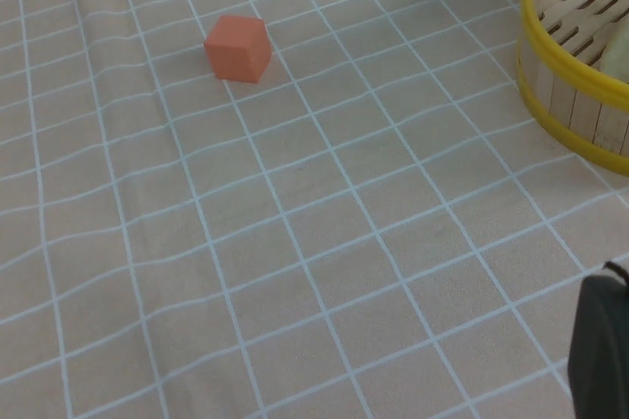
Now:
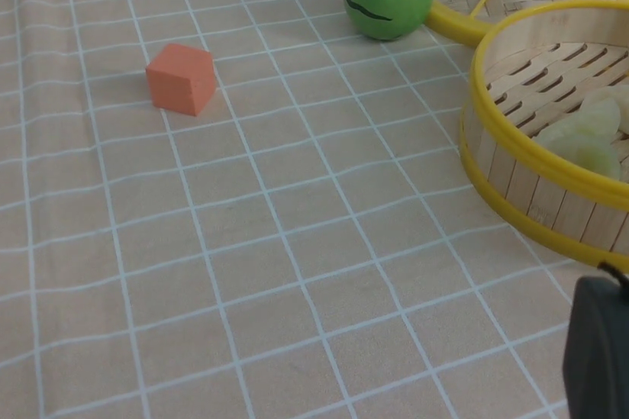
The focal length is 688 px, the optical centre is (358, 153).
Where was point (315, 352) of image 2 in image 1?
[397, 296]
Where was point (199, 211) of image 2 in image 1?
[272, 174]
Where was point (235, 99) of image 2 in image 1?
[291, 61]
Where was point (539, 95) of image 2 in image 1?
[595, 17]
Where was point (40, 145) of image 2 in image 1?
[117, 129]
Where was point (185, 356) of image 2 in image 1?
[277, 311]
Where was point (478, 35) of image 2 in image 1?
out of view
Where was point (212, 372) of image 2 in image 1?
[303, 324]
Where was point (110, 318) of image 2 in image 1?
[204, 283]
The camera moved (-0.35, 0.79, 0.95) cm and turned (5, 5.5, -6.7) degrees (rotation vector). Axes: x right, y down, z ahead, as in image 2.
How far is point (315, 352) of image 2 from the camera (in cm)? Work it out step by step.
Match in image 1: (397, 296)
Lens distortion: small
Corrected for the turn = (397, 296) rotated by (-5, -5.5, 6.7) degrees = (310, 360)
Parallax in y = 360 - 352 = 8 px, too small to triangulate
Depth: about 37.5 cm
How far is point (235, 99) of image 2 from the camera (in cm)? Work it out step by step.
Match in image 1: (291, 61)
Lens distortion: small
Corrected for the turn = (291, 61) rotated by (-5, -5.5, 6.7) degrees = (232, 110)
Parallax in y = 110 - 99 = 11 px
Pixels from centre = 110 - 153 = -43 px
Depth = (focal length * move down - pixels from centre * move ahead) / parallax = (688 * 0.79 - (-43) * 0.95) / 11 = (543.52 - (-40.85)) / 11 = 584.37 / 11 = 53.1 cm
